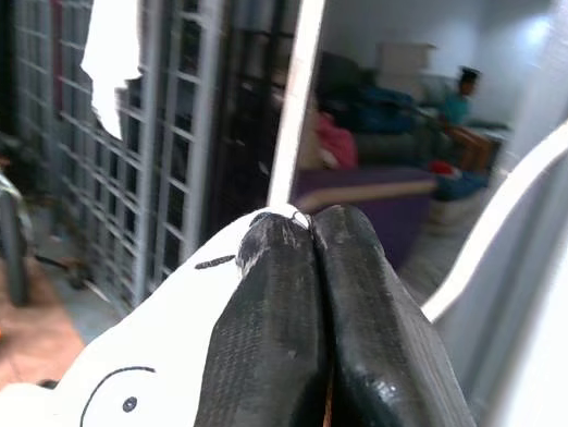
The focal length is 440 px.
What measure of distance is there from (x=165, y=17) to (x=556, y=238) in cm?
89.2

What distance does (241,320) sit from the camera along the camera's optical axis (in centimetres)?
6.3

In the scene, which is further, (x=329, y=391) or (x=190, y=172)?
(x=190, y=172)

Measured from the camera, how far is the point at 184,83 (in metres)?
0.985

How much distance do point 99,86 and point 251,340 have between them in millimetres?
1276

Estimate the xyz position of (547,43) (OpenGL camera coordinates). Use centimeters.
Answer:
(25.8, 16.7, -43.2)

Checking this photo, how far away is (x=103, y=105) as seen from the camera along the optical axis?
1.177 metres

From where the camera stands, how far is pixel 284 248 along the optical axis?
7.5 cm

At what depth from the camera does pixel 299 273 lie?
0.070 metres

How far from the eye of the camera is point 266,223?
0.084m

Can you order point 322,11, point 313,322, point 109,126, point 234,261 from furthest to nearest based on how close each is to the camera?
point 109,126
point 322,11
point 234,261
point 313,322

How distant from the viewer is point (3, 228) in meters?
1.232

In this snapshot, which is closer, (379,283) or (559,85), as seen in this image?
(379,283)

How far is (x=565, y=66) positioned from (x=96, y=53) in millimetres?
1088

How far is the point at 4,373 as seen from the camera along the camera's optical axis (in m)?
1.138

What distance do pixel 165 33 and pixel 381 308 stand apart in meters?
1.064

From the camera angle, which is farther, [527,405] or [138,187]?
[138,187]

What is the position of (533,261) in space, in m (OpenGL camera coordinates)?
(0.278, -0.054, -0.499)

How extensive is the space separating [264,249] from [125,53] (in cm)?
114.4

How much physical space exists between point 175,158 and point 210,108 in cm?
15.7

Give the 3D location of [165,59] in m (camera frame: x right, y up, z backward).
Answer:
(-0.276, 0.359, -1.007)

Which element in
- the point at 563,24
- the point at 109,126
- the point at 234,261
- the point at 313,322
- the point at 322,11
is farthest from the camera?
the point at 109,126

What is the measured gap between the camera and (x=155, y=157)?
3.419ft
